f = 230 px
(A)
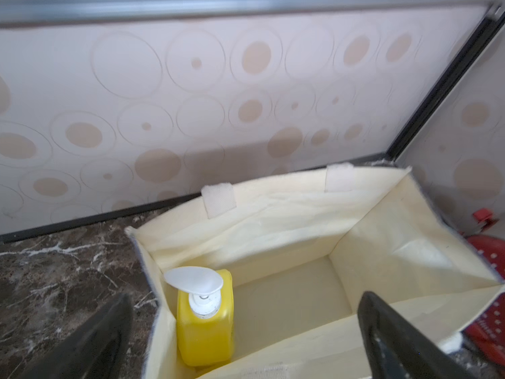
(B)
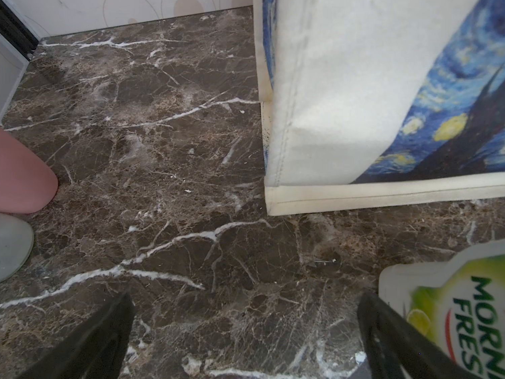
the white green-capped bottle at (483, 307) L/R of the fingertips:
Right
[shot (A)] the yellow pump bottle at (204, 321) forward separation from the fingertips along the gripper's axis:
9 cm
